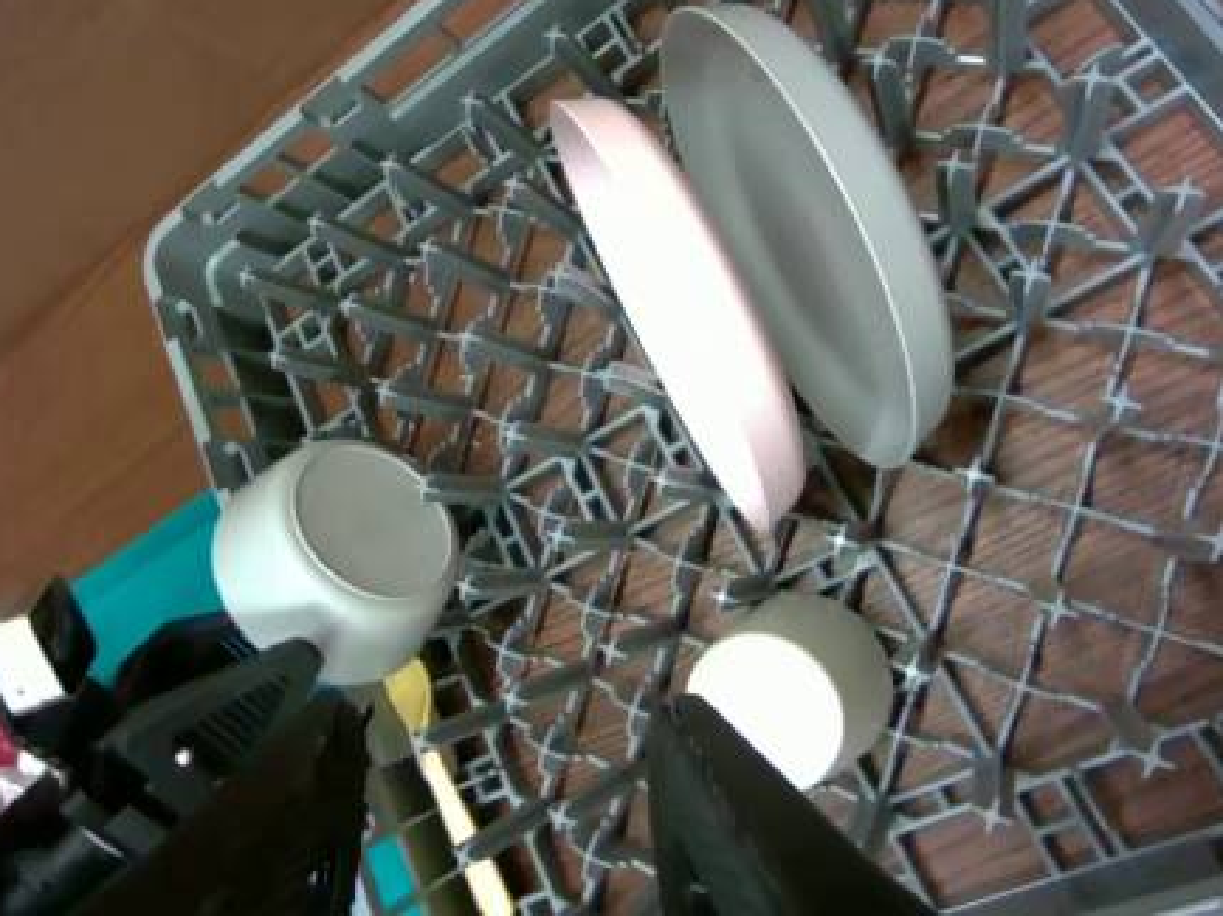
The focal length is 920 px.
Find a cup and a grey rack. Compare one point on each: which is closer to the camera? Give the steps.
Cup: at (336, 548), depth ≈ 39.7 cm
Grey rack: at (387, 300), depth ≈ 54.6 cm
Compare the depths: 39.7 < 54.6
Closer: cup
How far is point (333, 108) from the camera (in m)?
0.492
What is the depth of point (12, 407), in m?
0.737
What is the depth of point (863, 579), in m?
0.412
